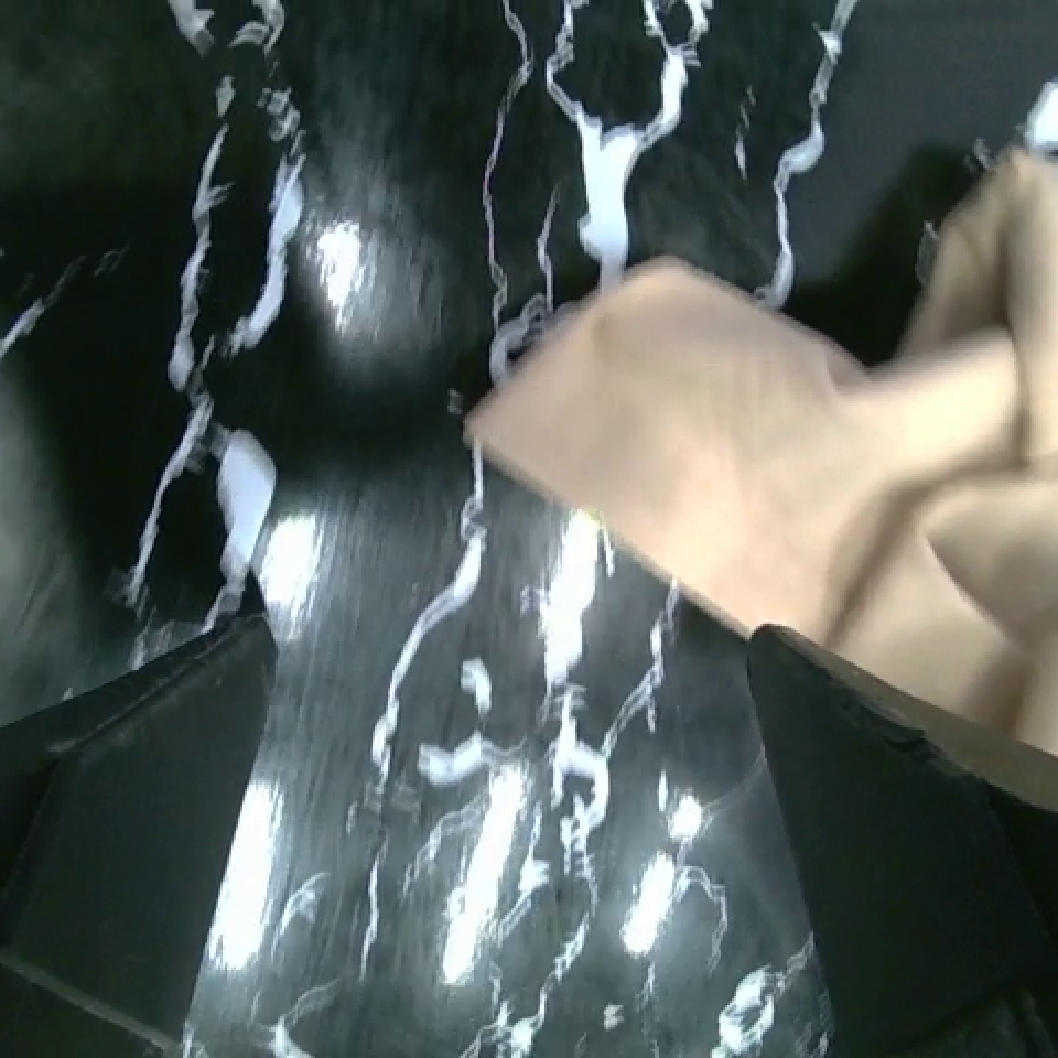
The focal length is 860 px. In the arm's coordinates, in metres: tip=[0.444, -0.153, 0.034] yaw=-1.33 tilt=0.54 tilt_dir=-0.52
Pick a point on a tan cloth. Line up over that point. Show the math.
Tan cloth: pixel (986, 516)
Going straight down, the gripper lands at: (468, 587)
Error right in the picture ~ 0.093 m
Error up in the picture ~ 0.014 m
Picture right, in the arm's axes = (cos(yaw), sin(yaw)) = (cos(-1.33), sin(-1.33)) = (0.238, -0.971)
Picture up, in the arm's axes = (-sin(yaw), cos(yaw)) = (0.971, 0.238)
Move = error right * picture right + error up * picture up = 0.093 * (0.238, -0.971) + 0.014 * (0.971, 0.238) = (0.036, -0.087) m
New position = tip + move = (0.444, -0.153) + (0.036, -0.087) = (0.480, -0.240) m
Distance to move = sqrt(0.036**2 + (-0.087)**2) = 0.094 m
Lined up before moving (within 0.02 m)? 0.094 >= 0.02, so no
